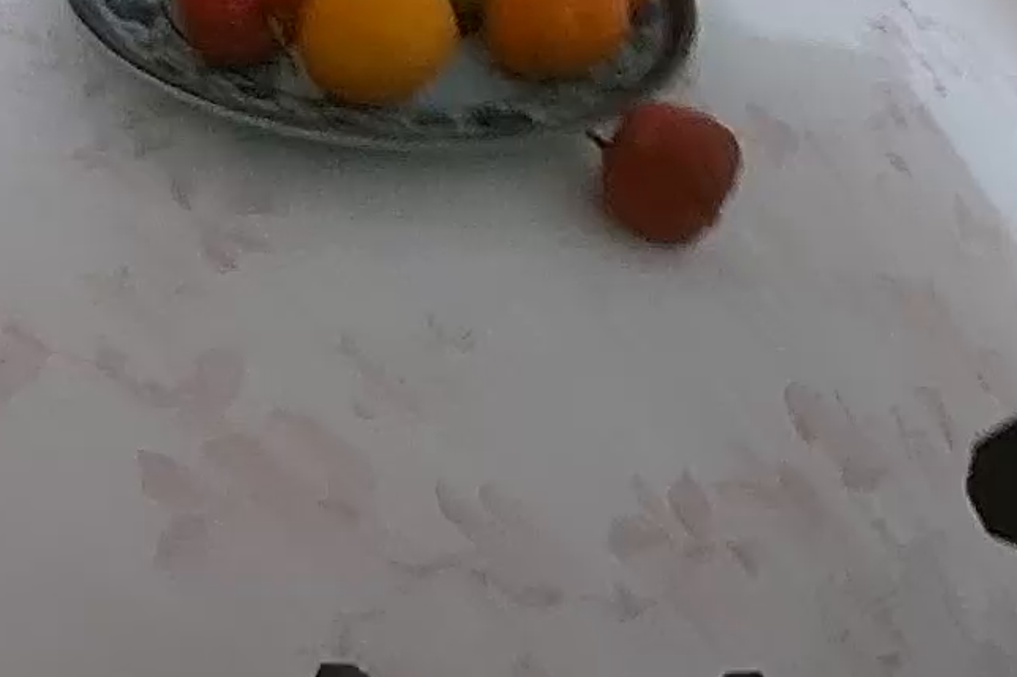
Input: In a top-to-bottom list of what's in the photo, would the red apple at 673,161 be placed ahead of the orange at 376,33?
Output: no
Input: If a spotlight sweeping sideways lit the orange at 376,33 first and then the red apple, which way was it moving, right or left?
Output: right
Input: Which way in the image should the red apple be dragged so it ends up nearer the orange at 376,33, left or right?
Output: left
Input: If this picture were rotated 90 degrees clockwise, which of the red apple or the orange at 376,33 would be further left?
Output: the red apple
